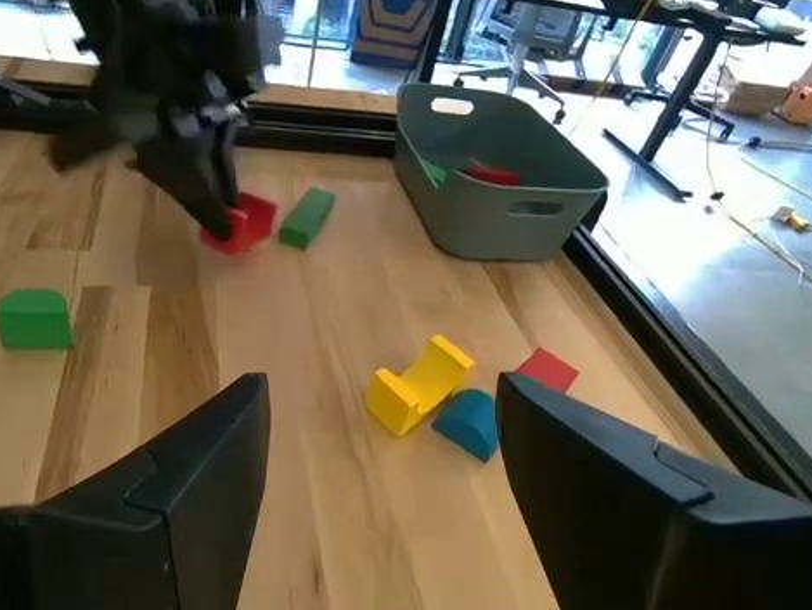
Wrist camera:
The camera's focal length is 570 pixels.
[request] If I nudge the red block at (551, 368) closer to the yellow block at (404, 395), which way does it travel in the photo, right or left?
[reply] left
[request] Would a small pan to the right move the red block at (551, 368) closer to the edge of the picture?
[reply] no
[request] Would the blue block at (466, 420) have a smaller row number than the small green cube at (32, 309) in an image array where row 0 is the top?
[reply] no
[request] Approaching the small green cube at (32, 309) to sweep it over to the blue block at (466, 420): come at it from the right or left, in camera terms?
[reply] left
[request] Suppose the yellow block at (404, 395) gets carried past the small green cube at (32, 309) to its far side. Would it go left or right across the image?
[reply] left
